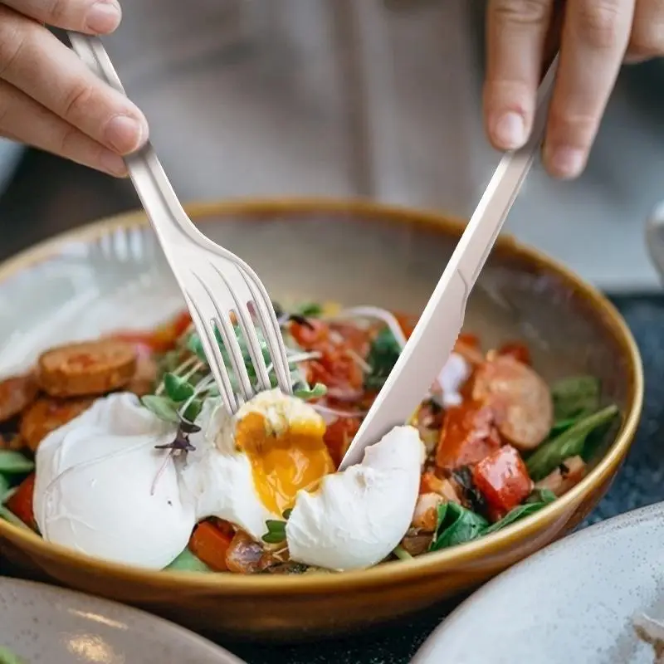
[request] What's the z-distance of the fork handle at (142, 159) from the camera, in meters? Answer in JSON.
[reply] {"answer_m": 0.457}
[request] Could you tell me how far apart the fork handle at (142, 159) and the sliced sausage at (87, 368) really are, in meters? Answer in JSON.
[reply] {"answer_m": 0.087}
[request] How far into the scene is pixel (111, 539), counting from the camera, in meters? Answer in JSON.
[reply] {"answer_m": 0.430}
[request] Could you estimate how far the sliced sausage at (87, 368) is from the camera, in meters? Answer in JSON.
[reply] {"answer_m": 0.503}
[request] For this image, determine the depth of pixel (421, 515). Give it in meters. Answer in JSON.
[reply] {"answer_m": 0.451}
